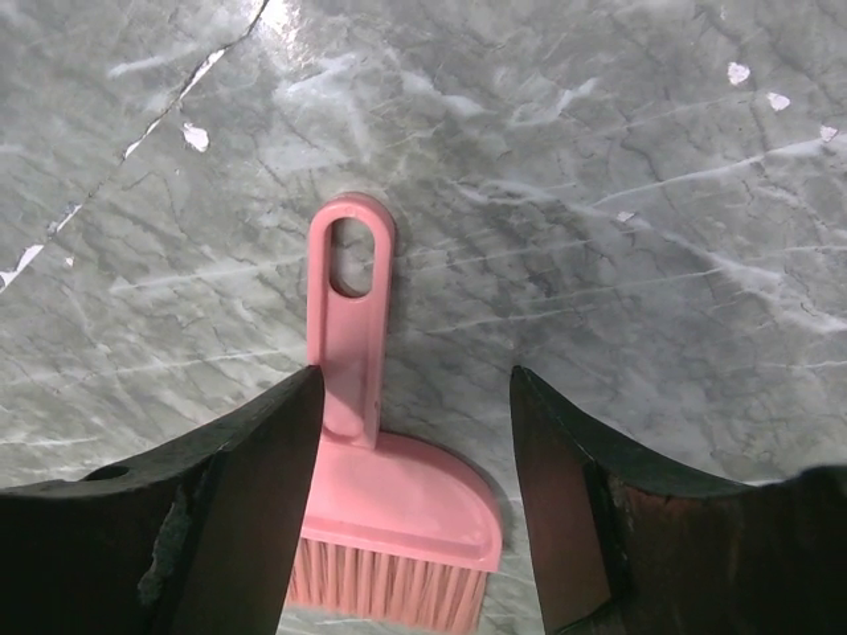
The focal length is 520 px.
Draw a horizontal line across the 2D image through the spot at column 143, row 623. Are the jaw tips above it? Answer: Yes.
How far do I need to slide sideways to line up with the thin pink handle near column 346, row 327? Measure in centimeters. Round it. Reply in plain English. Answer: Centering the tool tip on the thin pink handle near column 346, row 327 calls for a sideways translation of 2 centimeters left.
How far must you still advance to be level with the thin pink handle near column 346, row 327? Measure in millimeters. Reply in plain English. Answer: Projected onto the approach axis, the distance from the fingertips to the thin pink handle near column 346, row 327 comes to 10 millimeters.
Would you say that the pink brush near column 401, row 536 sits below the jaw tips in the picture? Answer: Yes.
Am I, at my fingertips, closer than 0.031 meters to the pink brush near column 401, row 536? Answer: no
